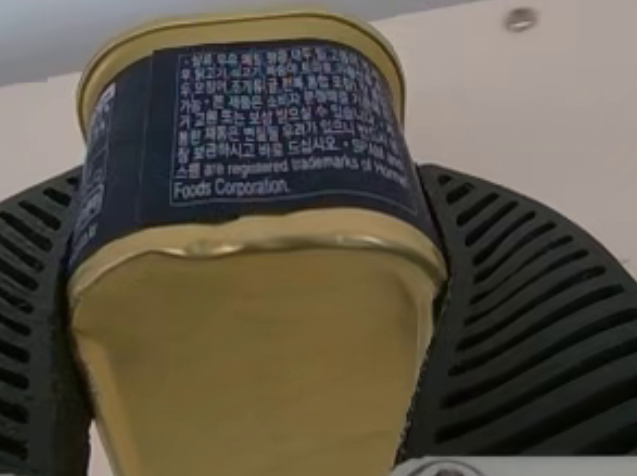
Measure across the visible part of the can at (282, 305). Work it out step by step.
Actual size ≈ 4.1 cm
Endpoints: (71, 319), (440, 295)
Size in the image = sqrt((440 - 71)^2 + (319 - 295)^2) = 370 px
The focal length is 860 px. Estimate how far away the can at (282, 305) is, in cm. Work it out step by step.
Distance from the camera = focal length * actual size / size in the image = 860 * 4.1 / 370 = 9.5 cm
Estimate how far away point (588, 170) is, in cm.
33.5
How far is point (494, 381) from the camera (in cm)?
8.2
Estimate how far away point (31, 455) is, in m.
0.073
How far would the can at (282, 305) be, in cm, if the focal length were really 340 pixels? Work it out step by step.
Distance from the camera = focal length * actual size / size in the image = 340 * 4.1 / 370 = 3.8 cm
